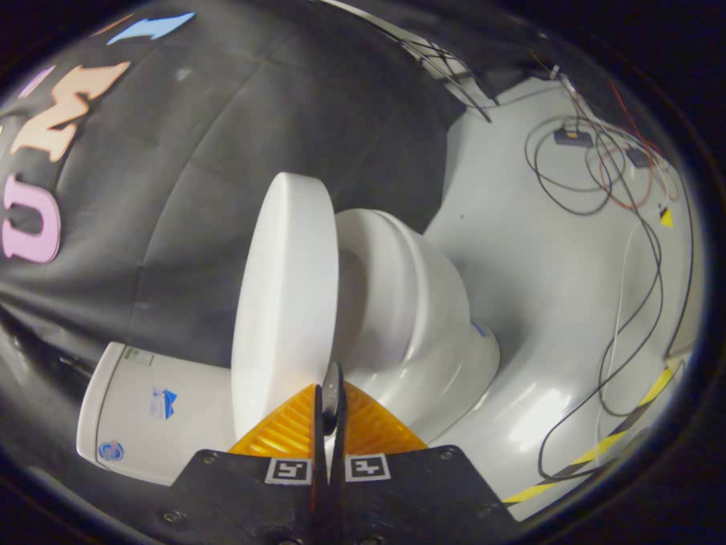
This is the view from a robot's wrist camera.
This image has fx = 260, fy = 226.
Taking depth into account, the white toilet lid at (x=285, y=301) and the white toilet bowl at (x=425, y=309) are twelve centimetres apart.
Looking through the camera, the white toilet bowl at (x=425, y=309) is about twenty centimetres away.
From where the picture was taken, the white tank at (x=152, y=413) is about twenty-six centimetres away.
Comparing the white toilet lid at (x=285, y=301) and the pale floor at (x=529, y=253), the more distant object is the pale floor.
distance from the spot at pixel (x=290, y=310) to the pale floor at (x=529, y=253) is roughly fifty-nine centimetres
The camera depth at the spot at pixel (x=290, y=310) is thirteen centimetres.
